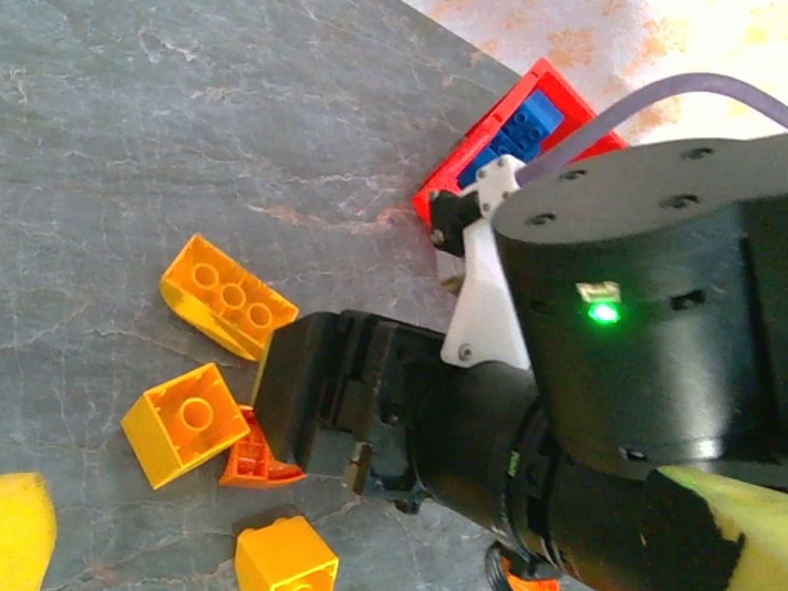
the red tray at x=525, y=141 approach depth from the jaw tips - 15.1 inches
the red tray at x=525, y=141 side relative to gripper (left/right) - right
